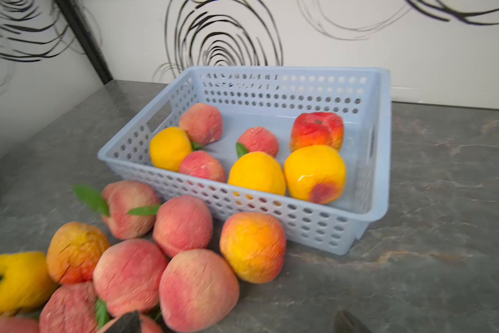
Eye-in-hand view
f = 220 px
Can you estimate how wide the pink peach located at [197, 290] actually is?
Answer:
2.7 inches.
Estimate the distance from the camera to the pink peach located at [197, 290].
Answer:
7.1 inches.
